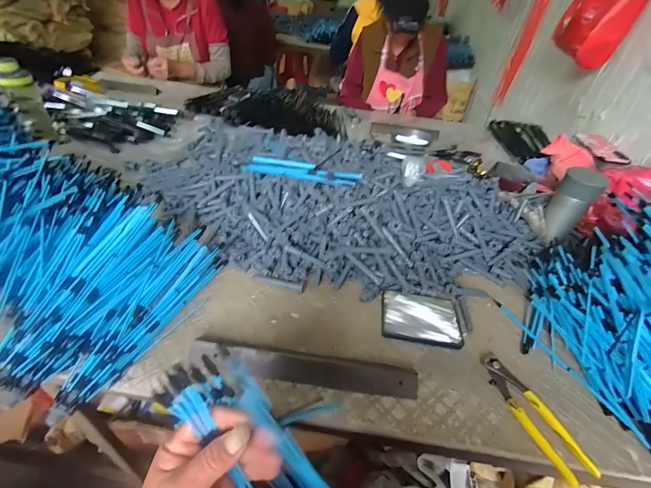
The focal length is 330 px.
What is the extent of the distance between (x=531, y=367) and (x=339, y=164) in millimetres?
532

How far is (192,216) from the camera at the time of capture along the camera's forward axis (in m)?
0.685

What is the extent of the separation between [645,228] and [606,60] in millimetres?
731

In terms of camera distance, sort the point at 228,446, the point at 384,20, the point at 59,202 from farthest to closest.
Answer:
the point at 384,20
the point at 59,202
the point at 228,446

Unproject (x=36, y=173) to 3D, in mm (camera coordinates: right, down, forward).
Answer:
(-490, -119, 553)

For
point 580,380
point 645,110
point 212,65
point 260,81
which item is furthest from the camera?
point 260,81

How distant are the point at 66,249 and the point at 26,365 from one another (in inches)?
8.86

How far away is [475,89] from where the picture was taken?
2.104 metres

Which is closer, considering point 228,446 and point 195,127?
point 228,446

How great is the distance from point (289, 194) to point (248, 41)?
1699 millimetres

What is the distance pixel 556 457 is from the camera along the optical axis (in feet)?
1.280

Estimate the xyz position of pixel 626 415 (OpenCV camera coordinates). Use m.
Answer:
(0.395, 0.226, 0.431)

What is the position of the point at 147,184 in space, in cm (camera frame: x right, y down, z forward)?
(-41.8, -14.0, 77.2)

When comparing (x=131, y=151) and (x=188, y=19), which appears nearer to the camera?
(x=131, y=151)

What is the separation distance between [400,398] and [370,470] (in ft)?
2.107

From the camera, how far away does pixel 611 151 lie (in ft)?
2.881

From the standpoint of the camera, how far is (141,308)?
46.7 cm

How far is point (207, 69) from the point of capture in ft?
4.939

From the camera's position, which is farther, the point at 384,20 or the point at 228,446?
the point at 384,20

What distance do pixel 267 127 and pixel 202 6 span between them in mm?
797

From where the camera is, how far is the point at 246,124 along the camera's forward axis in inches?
42.76

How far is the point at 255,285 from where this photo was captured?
568 mm

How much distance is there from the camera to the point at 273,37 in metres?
2.078
